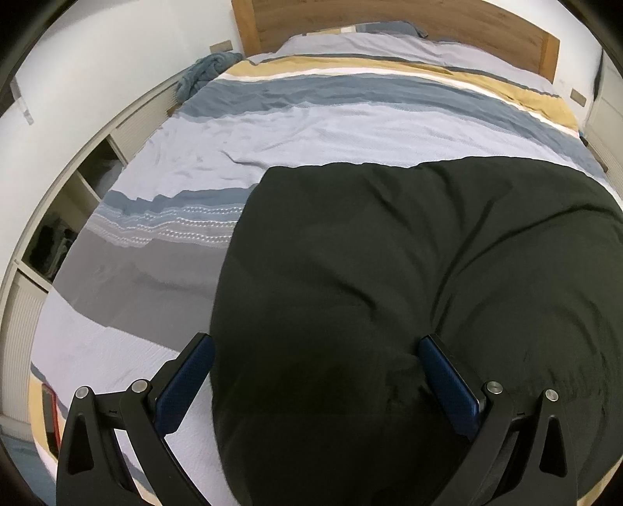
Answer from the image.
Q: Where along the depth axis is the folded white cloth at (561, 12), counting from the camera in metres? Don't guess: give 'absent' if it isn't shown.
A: absent
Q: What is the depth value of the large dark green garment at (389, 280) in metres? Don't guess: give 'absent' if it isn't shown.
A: 0.118
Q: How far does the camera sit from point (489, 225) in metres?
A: 0.128
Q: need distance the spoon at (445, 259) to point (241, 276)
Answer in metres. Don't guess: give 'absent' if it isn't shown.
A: absent
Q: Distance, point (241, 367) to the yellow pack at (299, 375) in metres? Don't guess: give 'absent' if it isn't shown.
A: absent
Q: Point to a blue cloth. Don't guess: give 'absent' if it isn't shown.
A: (206, 74)
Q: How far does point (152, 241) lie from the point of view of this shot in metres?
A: 0.295
